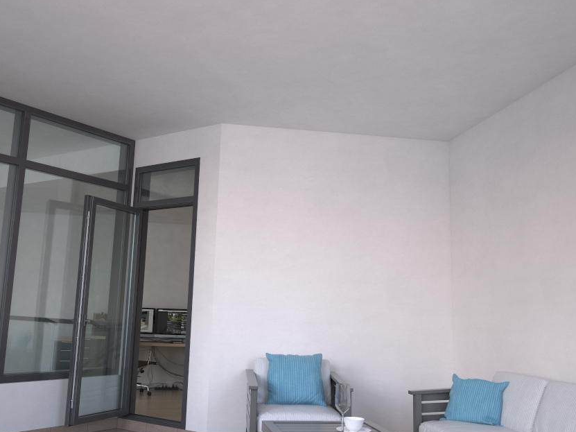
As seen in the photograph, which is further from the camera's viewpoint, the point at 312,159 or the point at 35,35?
the point at 312,159

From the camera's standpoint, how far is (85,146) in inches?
234

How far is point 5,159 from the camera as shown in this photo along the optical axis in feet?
17.1

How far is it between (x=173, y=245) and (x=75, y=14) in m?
6.86

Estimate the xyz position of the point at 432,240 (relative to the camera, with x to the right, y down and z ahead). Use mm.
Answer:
(1401, 235, 6026)

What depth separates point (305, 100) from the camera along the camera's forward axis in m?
5.12

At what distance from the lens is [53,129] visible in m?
5.65

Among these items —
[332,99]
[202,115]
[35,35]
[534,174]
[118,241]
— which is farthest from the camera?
[118,241]

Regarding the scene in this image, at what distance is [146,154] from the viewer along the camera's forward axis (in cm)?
633

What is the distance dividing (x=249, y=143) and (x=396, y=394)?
2705 mm

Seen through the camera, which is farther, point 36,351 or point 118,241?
point 118,241

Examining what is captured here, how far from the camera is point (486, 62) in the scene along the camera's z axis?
4.30m

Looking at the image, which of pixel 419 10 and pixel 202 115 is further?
pixel 202 115

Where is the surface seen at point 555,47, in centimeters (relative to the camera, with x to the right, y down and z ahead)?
(175, -110, 403)

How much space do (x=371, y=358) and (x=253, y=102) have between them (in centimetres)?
257

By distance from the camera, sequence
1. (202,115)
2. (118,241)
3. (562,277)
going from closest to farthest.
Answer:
1. (562,277)
2. (202,115)
3. (118,241)

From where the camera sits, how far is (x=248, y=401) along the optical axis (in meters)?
5.01

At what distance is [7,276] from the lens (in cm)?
516

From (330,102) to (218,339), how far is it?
7.54 ft

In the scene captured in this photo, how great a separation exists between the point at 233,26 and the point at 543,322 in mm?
3019

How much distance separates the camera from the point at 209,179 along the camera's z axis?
19.0 feet

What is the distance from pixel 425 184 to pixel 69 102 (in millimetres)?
3437

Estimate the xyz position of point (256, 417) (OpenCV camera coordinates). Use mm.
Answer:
(-238, 1529, 4693)
